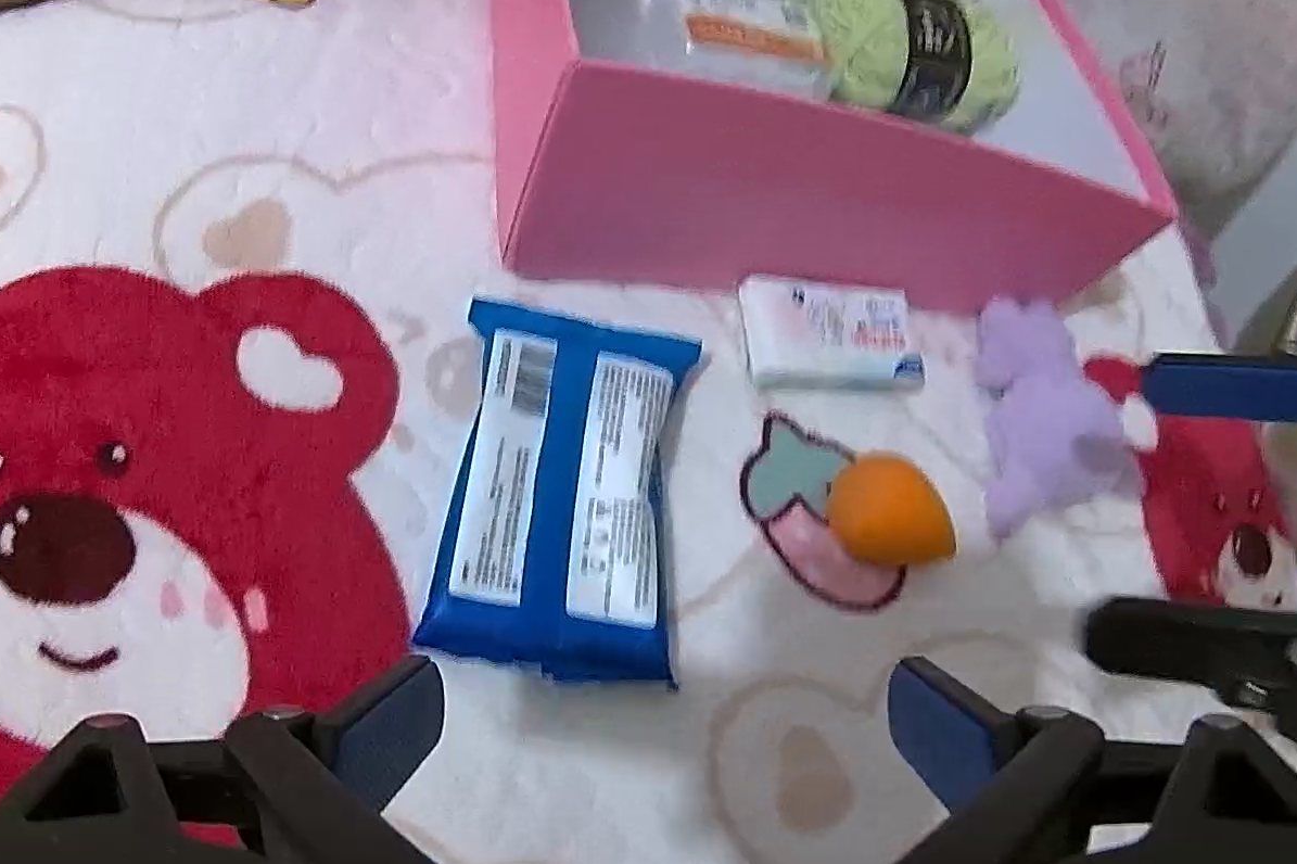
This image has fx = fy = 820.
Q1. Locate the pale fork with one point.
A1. I can't tell, because I don't see any pale fork.

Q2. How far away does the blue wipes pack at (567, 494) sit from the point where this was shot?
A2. It's roughly 26.1 centimetres from the lens.

